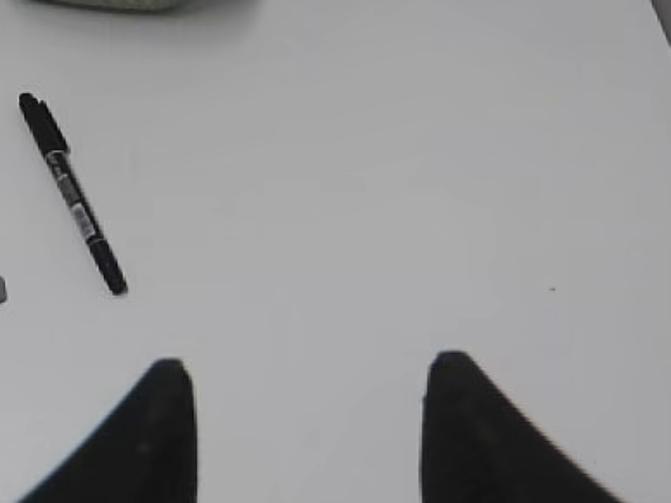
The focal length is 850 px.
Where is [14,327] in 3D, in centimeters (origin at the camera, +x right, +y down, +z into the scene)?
(-14.4, 3.4, 38.1)

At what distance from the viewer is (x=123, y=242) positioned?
41.3cm

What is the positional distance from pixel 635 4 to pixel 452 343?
298 mm

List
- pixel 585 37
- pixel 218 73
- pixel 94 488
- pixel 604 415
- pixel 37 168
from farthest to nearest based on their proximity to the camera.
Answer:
pixel 585 37
pixel 218 73
pixel 37 168
pixel 604 415
pixel 94 488

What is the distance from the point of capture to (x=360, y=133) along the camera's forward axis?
470 mm

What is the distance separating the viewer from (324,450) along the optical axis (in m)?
0.358

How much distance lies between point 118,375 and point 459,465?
0.964 feet

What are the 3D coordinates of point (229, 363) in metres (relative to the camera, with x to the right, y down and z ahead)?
(-0.048, 0.050, 0.378)

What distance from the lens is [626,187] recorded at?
1.516 ft

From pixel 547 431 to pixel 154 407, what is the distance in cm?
30.1

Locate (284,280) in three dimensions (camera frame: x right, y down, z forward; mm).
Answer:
(-25, 14, 407)

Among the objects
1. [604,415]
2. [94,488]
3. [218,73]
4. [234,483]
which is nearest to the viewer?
[94,488]

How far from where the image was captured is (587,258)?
1.414ft

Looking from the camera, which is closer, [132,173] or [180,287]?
[180,287]

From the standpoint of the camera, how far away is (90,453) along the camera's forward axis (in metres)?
0.090

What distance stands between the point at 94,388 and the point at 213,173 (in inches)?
5.23

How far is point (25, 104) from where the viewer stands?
1.478ft

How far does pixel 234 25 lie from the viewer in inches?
20.31

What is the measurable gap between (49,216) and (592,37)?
34.5 centimetres

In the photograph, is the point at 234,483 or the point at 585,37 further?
the point at 585,37

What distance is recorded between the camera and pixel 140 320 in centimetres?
38.8

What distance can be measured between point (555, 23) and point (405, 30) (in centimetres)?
9.8

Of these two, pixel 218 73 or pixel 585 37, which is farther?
pixel 585 37
